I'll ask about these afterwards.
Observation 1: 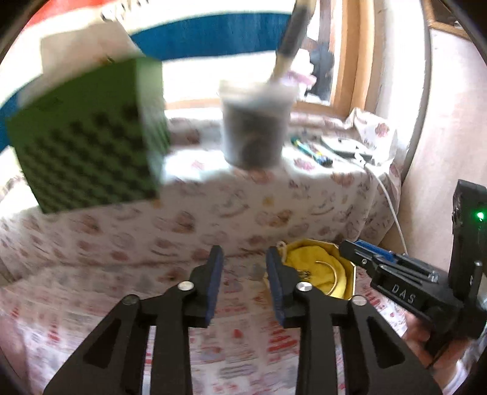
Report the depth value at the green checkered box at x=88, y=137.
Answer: Around 11 centimeters
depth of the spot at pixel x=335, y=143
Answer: Around 27 centimeters
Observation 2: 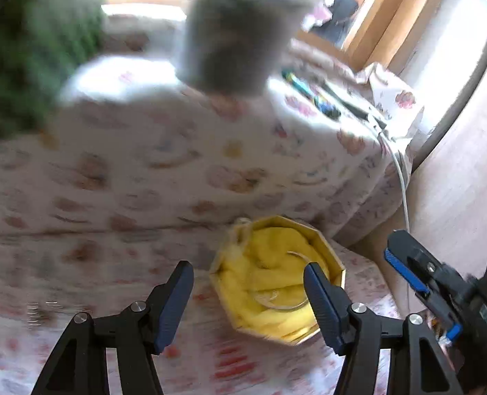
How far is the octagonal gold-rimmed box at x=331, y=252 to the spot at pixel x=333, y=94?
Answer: Around 17 centimeters
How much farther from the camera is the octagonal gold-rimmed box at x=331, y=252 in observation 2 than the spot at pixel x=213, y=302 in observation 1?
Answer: 12 centimeters
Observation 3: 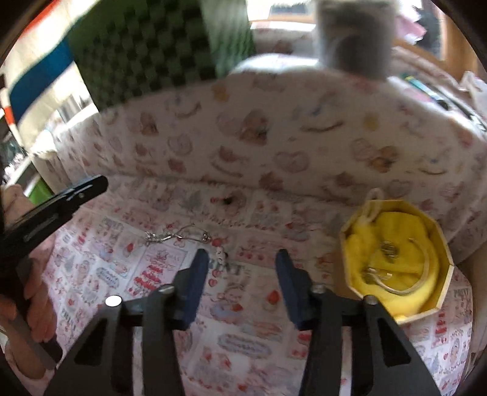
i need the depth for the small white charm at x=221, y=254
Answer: Around 18 centimeters
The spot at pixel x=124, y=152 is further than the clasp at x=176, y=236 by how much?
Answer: Around 4 centimeters
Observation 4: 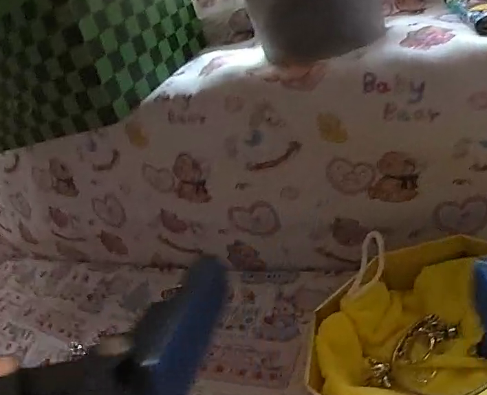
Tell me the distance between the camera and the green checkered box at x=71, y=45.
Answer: Around 22 centimeters
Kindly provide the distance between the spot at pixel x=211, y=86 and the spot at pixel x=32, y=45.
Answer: Around 12 centimeters
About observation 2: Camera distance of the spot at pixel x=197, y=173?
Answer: Around 16 centimeters
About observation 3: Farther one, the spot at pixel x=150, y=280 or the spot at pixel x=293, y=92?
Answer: The spot at pixel x=150, y=280
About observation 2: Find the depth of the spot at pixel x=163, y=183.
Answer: Around 16 centimeters
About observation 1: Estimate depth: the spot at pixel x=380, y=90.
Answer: Around 26 centimeters
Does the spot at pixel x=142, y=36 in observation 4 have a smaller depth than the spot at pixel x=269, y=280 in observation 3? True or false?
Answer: False
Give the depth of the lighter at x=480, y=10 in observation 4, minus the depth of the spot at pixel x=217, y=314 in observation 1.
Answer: -3 centimeters
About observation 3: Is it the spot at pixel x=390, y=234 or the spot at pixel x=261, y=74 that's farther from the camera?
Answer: The spot at pixel x=390, y=234
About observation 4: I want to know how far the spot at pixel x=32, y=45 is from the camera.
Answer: Around 23 centimeters
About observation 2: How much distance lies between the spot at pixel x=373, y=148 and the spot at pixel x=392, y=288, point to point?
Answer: Around 25 centimeters
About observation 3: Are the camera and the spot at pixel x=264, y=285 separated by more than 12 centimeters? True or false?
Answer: True
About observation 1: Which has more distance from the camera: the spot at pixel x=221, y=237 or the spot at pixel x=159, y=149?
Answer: The spot at pixel x=221, y=237
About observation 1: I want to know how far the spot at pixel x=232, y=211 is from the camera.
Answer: Around 23 centimeters
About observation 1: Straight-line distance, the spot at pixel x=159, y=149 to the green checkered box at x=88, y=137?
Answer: Around 9 centimeters
